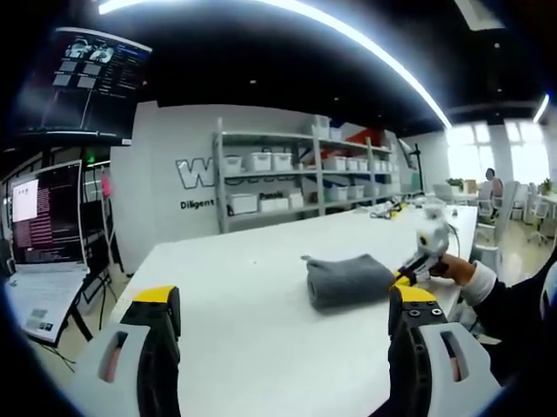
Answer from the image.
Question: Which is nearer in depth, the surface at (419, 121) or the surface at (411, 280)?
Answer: The surface at (411, 280).

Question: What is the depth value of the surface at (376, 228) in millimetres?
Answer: 943 mm.

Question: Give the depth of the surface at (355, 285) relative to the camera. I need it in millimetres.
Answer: 332 mm.

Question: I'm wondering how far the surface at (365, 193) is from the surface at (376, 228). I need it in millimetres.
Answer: 3229 mm.

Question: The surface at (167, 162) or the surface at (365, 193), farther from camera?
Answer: The surface at (365, 193).

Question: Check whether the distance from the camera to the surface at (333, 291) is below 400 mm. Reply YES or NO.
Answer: YES.

